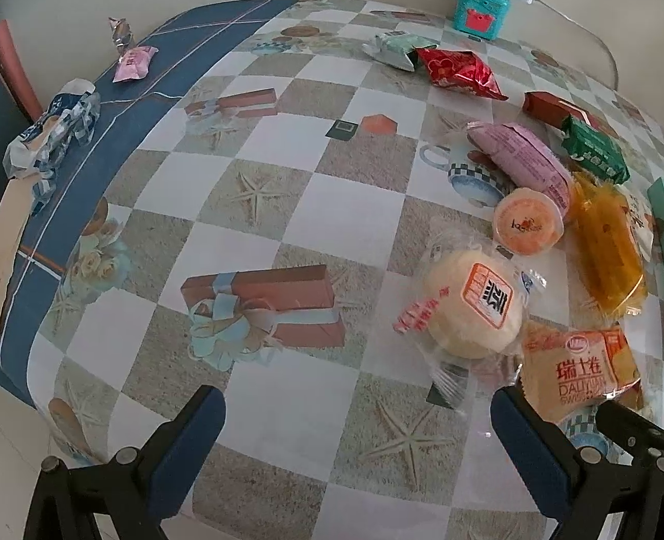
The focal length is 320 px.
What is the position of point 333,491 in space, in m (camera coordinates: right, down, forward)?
(-0.001, 0.110, 0.129)

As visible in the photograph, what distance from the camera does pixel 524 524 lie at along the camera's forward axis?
110 millimetres

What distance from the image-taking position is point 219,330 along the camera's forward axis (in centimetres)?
17.0

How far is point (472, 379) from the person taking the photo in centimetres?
15.4

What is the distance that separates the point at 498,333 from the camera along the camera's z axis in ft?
0.413

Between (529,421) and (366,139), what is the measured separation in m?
0.221

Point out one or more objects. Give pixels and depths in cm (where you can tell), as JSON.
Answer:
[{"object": "orange jelly cup", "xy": [529, 223], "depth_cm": 17.2}, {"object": "orange Swiss-roll pack", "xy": [580, 371], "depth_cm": 12.1}, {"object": "small pink candy", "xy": [135, 61]}, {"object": "blue-white wrapper", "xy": [52, 132]}, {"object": "teal box", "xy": [482, 12]}, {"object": "pink pack", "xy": [521, 161], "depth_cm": 19.1}]

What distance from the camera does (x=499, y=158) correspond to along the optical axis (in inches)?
8.04

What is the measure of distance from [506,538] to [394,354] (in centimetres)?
13.4

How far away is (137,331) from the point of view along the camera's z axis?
6.71 inches

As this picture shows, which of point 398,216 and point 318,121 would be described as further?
point 318,121

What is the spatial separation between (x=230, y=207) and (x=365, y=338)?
0.410 ft

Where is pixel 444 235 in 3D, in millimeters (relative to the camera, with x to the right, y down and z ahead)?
(72, -23, 195)

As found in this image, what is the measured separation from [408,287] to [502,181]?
0.417 ft

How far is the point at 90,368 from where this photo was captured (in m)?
0.158

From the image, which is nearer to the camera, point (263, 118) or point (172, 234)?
point (172, 234)

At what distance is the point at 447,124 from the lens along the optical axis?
245 millimetres

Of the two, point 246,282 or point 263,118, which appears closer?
point 246,282
